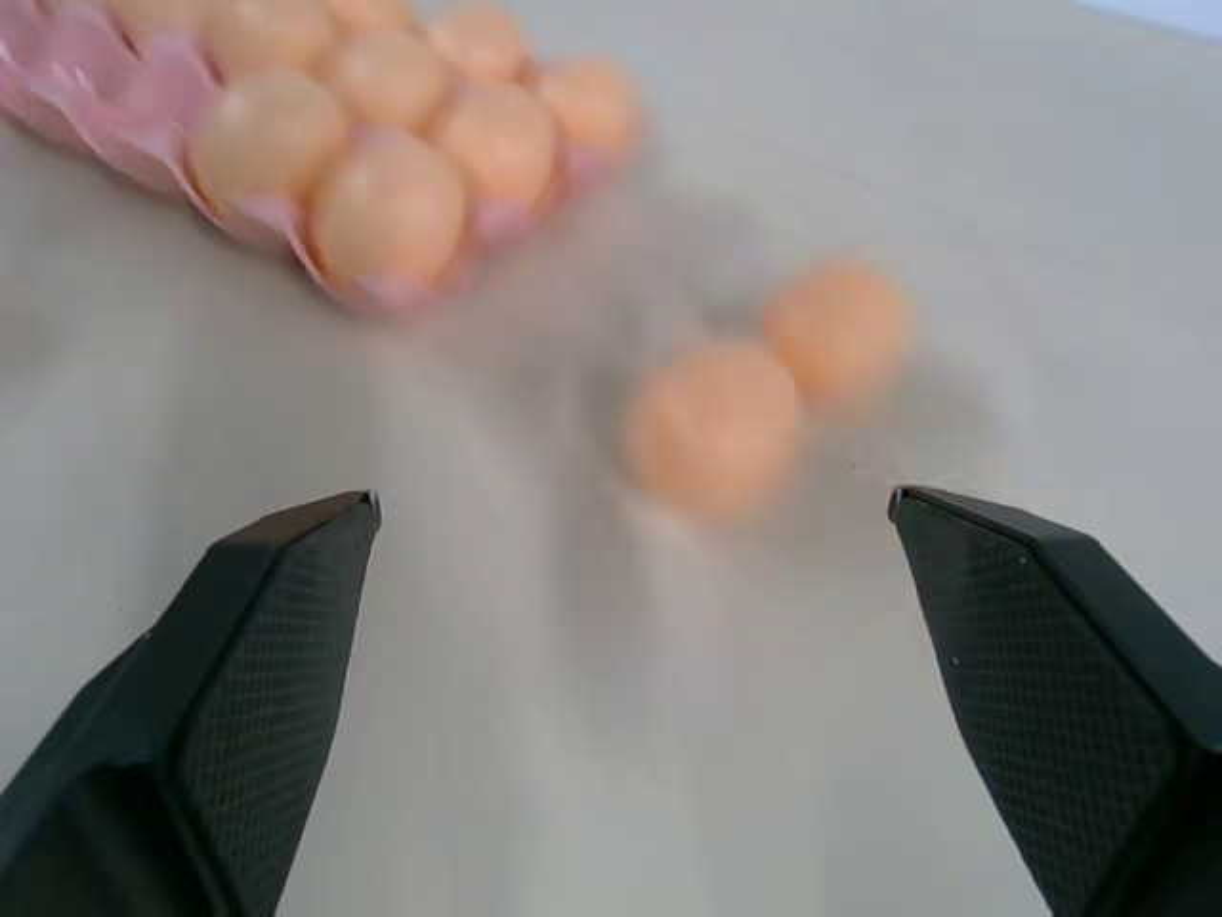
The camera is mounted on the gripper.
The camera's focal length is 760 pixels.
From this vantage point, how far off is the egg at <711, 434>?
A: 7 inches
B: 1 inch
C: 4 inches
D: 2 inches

A

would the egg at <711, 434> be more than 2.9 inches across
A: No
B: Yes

A

